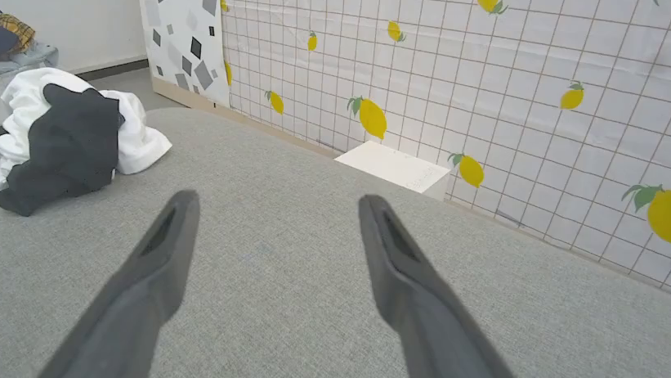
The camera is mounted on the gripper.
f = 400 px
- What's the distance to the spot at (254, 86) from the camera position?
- 120.4 cm.
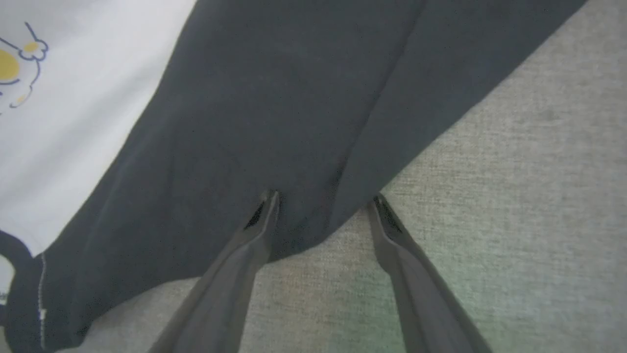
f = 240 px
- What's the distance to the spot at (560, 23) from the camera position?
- 9.2 cm.
